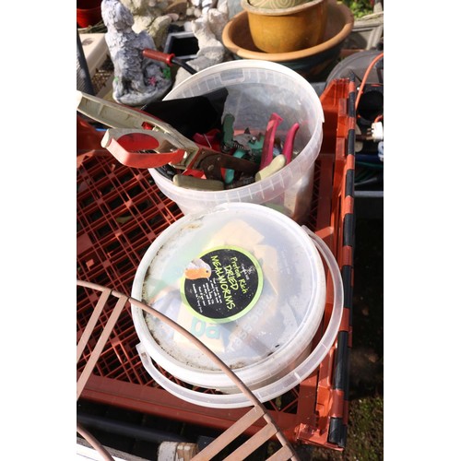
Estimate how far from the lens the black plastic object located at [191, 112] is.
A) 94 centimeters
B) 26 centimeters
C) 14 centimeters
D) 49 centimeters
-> A)
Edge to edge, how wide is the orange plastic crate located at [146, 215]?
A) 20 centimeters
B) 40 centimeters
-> B)
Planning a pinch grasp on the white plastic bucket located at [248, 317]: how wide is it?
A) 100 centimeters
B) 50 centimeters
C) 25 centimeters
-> C)
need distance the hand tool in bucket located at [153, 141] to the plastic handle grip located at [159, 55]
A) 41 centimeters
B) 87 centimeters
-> A)
